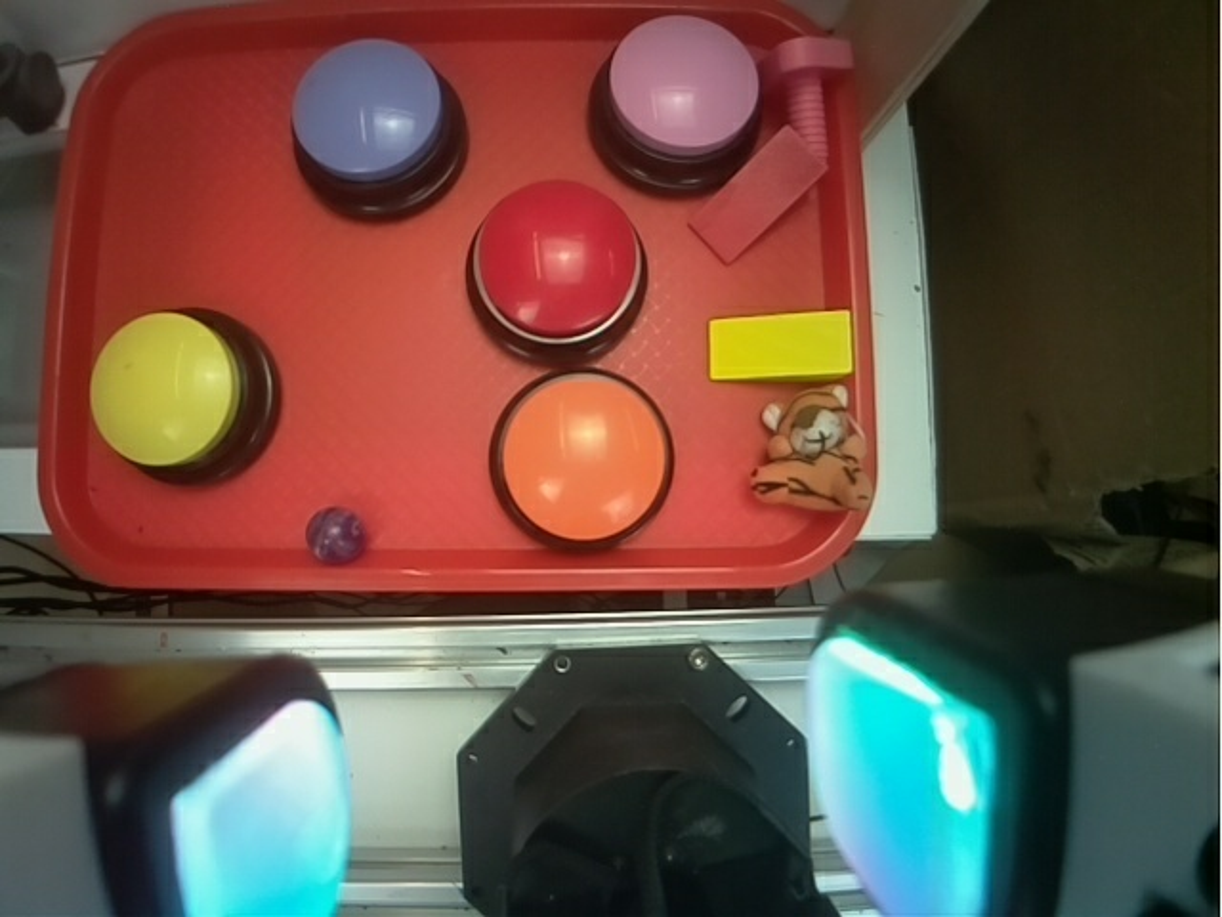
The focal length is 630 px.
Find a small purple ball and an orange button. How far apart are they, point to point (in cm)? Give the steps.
Small purple ball: at (337, 532), depth: about 28.8 cm
Orange button: at (579, 455), depth: about 28.3 cm
Difference in the image plane: about 11.7 cm
Depth difference = 28.8 - 28.3 = 0.5 cm
Straight-line distance = sqrt(difference in the image plane^2 + depth difference^2) = sqrt(11.7^2 + 0.5^2) = 11.7 cm
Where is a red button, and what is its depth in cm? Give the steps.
Position in the image: (558, 262)
Edges: (470, 262), (642, 262)
Size in the image = 642 - 470 = 172 px
Real size: about 8.1 cm
Depth = focal length * real size / size in the image = 630 * 8.1 / 172 = 29.7 cm
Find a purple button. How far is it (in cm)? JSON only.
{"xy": [377, 113], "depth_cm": 28.7}
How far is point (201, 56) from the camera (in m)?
0.324
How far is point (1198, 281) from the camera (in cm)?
21.0
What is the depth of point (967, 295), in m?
0.328
